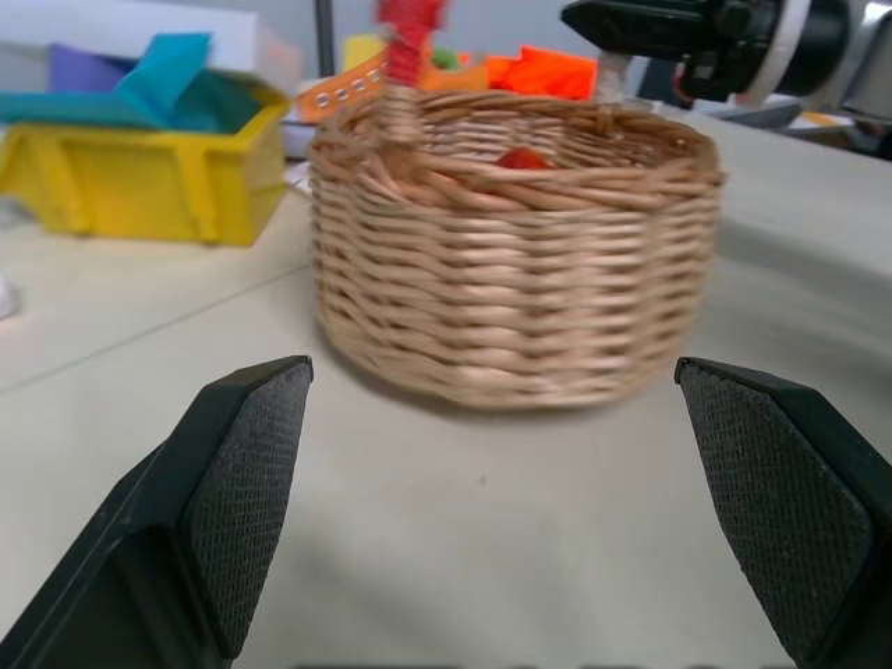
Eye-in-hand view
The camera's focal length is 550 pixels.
1. Is the basket @ (484,285) more than 30 centimeters in width?
(A) Yes
(B) No
B
2. Please tell me the depth of the basket @ (484,285) as seen from the camera.
(A) 42.8 centimeters
(B) 20.6 centimeters
B
